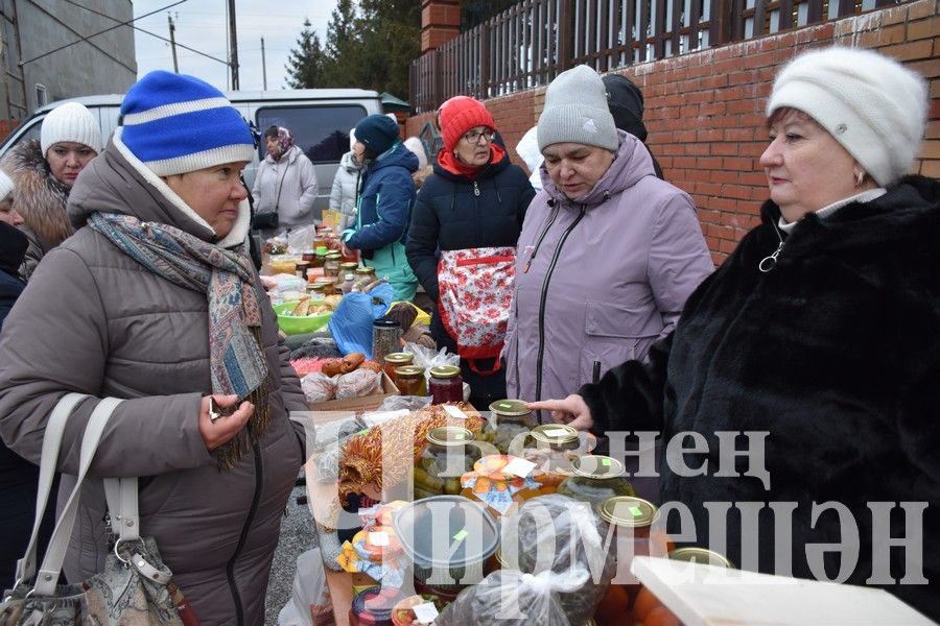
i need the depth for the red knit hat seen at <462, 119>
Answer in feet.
Approx. 10.0 feet.
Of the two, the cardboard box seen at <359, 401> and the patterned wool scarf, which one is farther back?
The cardboard box.
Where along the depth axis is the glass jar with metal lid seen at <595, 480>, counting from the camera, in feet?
Approx. 5.0 feet.
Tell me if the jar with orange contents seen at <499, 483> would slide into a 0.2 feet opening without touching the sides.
No.
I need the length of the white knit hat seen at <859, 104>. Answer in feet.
Approx. 0.8 feet.
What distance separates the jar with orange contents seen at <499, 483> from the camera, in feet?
Approx. 5.2 feet.
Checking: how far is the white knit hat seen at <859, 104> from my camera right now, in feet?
Approx. 4.9 feet.
